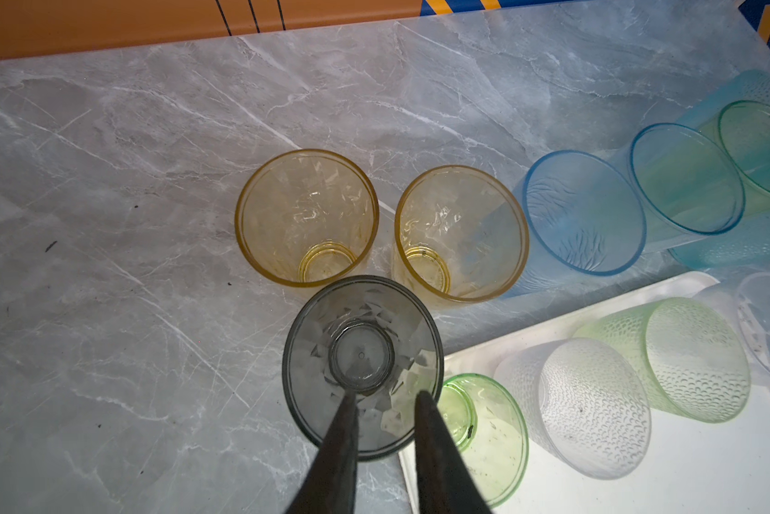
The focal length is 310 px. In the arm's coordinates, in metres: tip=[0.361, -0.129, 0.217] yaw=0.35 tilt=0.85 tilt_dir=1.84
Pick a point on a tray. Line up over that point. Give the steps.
Tray: pixel (750, 463)
Spot straight below the gripper: (372, 394)
Error right in the image ≈ 0.363 m
Error up in the image ≈ -0.067 m
Image right, in the arm's axes = (cos(yaw), sin(yaw)) = (cos(0.35), sin(0.35)) = (0.939, 0.343)
Image up, in the arm's axes = (-sin(yaw), cos(yaw)) = (-0.343, 0.939)
Move = error right × image right + error up × image up = 0.363 × (0.939, 0.343) + (-0.067) × (-0.343, 0.939) = (0.364, 0.062) m
Target = tip + move = (0.361, -0.129) + (0.364, 0.062) = (0.725, -0.067) m
Length of the move = √(0.364² + 0.062²) = 0.369 m
Already lined up (within 0.02 m)? 0.369 ≥ 0.02, so no
